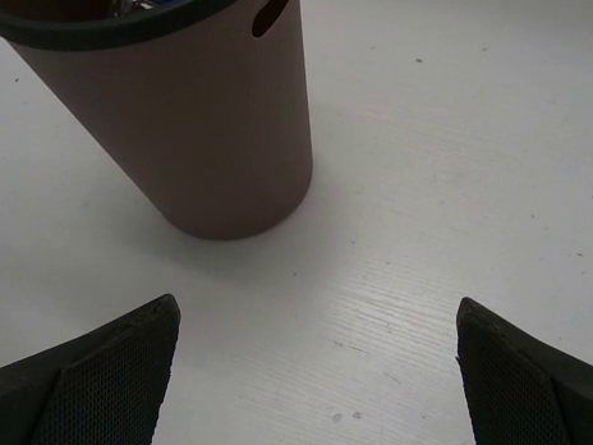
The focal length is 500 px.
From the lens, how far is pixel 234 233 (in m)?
0.451

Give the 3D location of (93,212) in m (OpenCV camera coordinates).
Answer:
(-0.195, -0.009, 0.502)

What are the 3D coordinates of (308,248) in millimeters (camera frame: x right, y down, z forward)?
(12, 24, 451)

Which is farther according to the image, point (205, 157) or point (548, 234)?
point (548, 234)

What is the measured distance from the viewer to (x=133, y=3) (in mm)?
324

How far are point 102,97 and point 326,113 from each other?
0.919 feet

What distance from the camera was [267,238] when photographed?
46.2cm

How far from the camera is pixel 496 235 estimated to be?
43.3 cm

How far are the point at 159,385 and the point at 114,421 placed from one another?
26 millimetres

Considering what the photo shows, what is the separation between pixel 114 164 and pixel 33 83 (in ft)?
0.548

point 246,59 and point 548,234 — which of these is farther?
point 548,234

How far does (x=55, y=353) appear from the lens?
102 millimetres

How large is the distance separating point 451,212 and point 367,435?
0.686 ft

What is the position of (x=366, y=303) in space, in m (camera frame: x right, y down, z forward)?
(0.059, 0.069, 0.418)

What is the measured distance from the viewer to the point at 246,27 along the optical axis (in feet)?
0.901

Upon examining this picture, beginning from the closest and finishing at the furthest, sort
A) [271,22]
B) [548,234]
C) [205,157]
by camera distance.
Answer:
[271,22]
[205,157]
[548,234]

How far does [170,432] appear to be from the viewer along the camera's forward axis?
38.8 centimetres

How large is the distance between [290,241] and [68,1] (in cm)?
24.6

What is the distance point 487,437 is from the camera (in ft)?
0.360

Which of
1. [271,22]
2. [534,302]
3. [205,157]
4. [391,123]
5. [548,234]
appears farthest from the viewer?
[391,123]

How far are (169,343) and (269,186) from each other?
274 mm

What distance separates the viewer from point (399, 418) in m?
0.369

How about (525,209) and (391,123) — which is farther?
(391,123)
